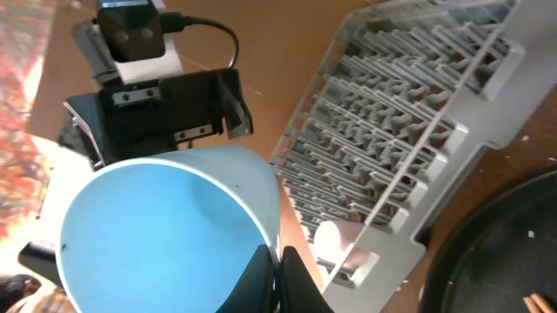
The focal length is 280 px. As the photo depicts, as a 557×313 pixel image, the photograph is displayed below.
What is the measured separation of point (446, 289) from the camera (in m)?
0.33

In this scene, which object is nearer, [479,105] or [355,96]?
[479,105]

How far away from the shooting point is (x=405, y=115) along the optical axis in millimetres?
499

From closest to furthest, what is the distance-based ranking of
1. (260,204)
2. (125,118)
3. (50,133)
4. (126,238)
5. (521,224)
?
(260,204)
(126,238)
(125,118)
(521,224)
(50,133)

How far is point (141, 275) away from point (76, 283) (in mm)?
22

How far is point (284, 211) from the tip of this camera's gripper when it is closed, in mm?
748

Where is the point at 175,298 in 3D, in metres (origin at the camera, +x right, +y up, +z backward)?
(-0.042, -0.059, -0.116)

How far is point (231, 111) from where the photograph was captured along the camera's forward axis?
0.26 m

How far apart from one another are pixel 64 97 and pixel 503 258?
3.485 feet

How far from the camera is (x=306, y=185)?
1.896ft

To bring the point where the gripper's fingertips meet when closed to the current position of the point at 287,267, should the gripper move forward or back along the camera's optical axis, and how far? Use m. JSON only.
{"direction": "back", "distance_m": 0.020}

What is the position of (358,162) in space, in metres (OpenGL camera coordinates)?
(0.163, -0.013, -0.562)

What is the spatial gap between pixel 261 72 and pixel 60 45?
57.3 centimetres

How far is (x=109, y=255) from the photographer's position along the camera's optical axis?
0.11 m

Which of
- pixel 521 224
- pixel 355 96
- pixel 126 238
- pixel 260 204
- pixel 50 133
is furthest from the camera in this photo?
pixel 50 133

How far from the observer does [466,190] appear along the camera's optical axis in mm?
355

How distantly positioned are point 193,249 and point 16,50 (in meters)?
3.31

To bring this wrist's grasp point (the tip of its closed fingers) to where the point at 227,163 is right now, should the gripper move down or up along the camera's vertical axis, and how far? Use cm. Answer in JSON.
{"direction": "up", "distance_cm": 3.2}

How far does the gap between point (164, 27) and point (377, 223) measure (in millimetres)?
325

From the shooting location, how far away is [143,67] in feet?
0.80

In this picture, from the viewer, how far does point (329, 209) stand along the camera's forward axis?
23.38 inches

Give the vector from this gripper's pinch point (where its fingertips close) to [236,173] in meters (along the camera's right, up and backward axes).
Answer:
(-0.014, 0.028, -0.006)

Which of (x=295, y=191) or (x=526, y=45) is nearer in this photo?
(x=526, y=45)

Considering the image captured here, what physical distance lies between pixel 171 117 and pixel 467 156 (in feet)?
1.10

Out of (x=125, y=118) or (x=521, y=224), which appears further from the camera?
(x=521, y=224)

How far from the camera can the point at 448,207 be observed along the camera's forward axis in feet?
1.21

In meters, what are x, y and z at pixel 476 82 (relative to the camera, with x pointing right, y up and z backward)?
(0.221, 0.081, -0.309)
